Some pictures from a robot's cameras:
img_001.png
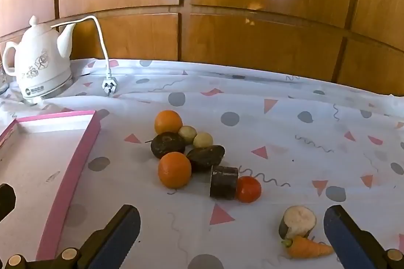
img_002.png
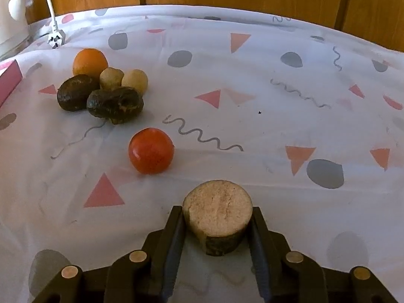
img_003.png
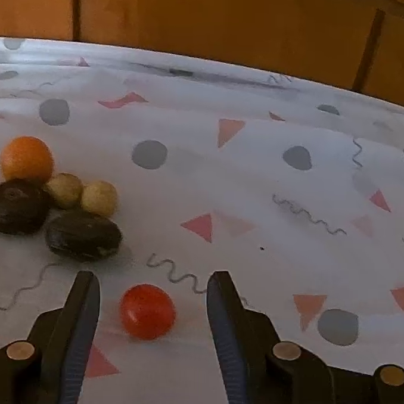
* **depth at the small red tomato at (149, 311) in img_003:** 18cm
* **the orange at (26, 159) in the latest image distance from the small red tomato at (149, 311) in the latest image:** 14cm
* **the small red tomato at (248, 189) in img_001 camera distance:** 23cm
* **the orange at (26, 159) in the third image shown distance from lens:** 25cm
